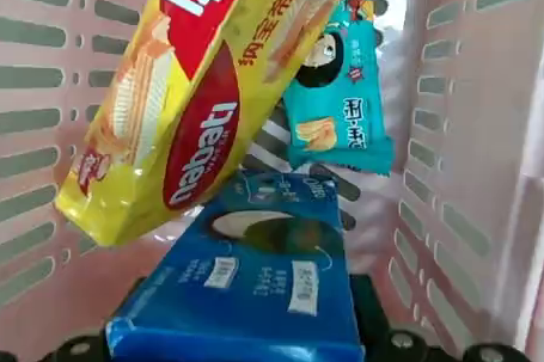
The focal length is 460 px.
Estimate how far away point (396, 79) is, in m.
0.266
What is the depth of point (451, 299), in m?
0.169
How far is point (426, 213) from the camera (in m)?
0.210
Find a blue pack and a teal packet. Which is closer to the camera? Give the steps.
Blue pack: pixel (248, 298), depth ≈ 11.7 cm
Teal packet: pixel (332, 100), depth ≈ 23.2 cm
Depths: 11.7 < 23.2
Closer: blue pack
